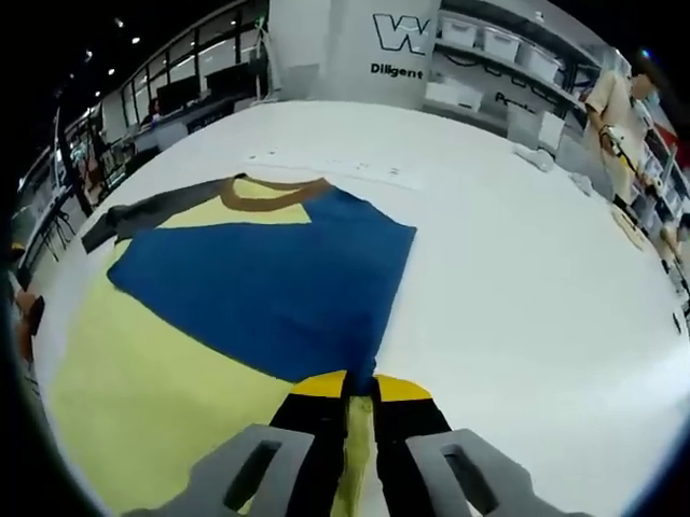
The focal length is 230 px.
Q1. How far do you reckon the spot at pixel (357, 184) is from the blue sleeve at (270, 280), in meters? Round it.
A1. 0.16 m

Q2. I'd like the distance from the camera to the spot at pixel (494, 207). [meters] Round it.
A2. 0.25 m

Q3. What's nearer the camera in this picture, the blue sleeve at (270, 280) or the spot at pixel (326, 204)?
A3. the blue sleeve at (270, 280)

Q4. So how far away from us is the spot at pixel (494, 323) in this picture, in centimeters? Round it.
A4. 15 cm

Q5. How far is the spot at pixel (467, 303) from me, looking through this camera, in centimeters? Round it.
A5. 16 cm

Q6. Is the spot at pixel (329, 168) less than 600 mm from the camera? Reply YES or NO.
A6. YES

